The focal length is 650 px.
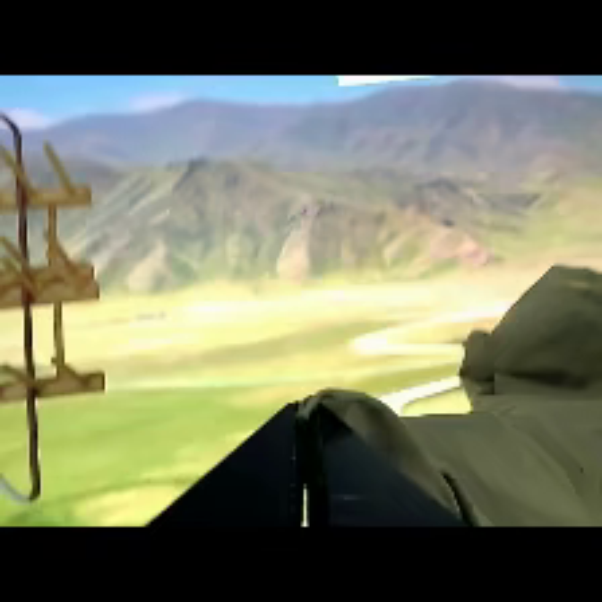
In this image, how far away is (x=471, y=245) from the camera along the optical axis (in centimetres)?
70.2

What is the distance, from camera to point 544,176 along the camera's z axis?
2.436 feet

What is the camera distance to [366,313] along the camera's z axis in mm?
666

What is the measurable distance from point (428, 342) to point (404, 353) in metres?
0.03

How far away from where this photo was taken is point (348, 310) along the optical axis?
2.190 ft

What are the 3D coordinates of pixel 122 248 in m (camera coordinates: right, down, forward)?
(-0.177, -0.071, 0.690)

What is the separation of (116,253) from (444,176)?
37.8 centimetres

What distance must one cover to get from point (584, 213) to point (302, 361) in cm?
36.5

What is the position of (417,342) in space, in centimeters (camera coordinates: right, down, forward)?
(13.2, 2.8, 65.3)

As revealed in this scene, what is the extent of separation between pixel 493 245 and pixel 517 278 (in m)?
0.04

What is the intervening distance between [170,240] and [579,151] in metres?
0.49

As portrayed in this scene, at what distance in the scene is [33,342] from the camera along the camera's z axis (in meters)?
0.65

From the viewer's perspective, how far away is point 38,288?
0.67 metres

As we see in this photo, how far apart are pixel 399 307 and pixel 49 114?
1.521 ft

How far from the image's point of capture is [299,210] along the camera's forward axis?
0.71m

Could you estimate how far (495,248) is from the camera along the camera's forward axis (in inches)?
27.60

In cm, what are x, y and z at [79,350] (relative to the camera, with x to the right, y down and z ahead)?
(-20.8, 3.6, 64.4)

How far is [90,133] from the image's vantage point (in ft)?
2.45
